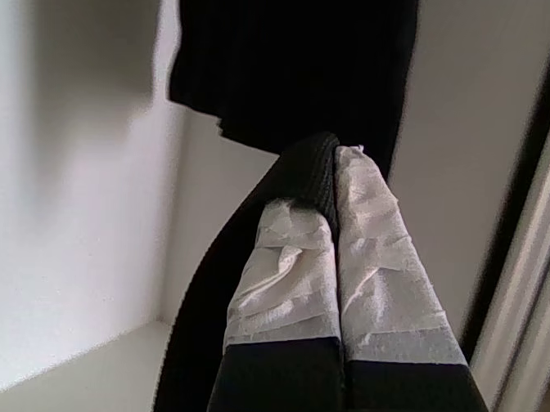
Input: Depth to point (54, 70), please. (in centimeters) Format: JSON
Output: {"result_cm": 58.4}
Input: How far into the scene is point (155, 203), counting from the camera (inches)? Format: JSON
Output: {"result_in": 31.8}
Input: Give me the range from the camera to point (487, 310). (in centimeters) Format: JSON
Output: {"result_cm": 59.7}
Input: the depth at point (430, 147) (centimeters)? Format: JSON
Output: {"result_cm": 60.6}
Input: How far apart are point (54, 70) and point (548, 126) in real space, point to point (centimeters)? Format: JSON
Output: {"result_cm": 53.0}
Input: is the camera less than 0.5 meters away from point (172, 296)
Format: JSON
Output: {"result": false}
